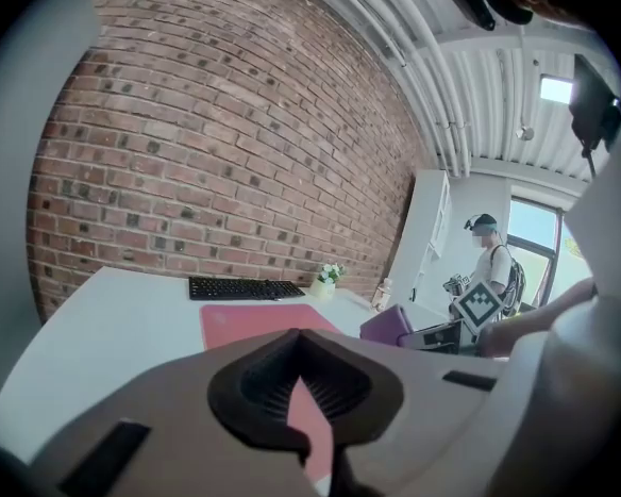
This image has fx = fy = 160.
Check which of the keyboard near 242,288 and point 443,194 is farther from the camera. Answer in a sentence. Ranking the keyboard near 242,288 and point 443,194 by depth, the farther comes out as point 443,194.
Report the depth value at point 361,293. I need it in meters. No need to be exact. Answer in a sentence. From the lens, point 361,293 is about 1.30 m away.
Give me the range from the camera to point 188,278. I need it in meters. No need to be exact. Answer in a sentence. The distance from the camera to point 188,278 is 0.44 m.
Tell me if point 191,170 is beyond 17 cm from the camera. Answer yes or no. Yes
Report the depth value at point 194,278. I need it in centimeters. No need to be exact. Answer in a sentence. The distance from the camera to point 194,278 is 45 cm.
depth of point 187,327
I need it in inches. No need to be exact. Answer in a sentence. Measured from the camera, point 187,327 is 11 in away.
